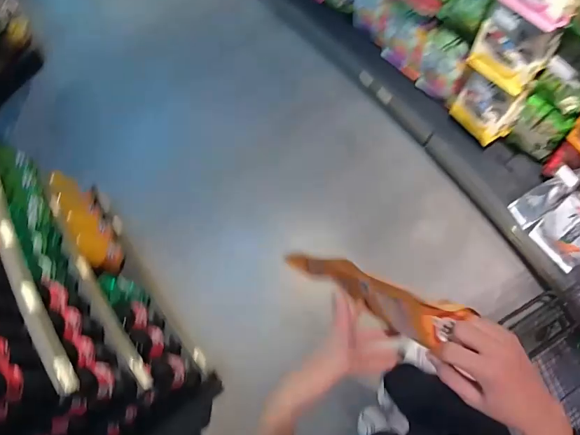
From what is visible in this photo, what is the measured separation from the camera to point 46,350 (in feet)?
2.452

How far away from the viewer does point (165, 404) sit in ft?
4.296

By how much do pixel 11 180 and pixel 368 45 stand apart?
146.2 centimetres

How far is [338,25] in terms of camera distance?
5.823 ft

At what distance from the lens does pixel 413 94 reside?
1.641 m

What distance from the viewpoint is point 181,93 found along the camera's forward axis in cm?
179.0

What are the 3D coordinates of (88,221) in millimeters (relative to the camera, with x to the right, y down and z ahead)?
(-746, -1, 1471)

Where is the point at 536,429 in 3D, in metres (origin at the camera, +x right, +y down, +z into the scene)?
(0.245, 0.210, 0.341)

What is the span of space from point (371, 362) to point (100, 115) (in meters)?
1.707

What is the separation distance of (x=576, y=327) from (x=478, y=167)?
702 millimetres

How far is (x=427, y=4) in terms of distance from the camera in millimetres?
1263

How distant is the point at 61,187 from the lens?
1507 millimetres

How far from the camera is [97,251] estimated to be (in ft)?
4.524

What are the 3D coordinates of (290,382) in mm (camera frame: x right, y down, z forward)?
(-1, 161, 401)

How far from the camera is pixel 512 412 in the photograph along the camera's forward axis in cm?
35.1
